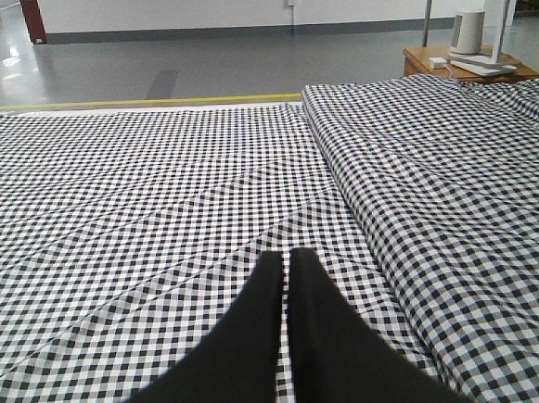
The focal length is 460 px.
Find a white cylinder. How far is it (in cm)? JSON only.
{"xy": [467, 42], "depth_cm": 191.4}
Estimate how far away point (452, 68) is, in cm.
180.4
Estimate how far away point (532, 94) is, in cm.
141.5
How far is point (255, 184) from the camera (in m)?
1.04
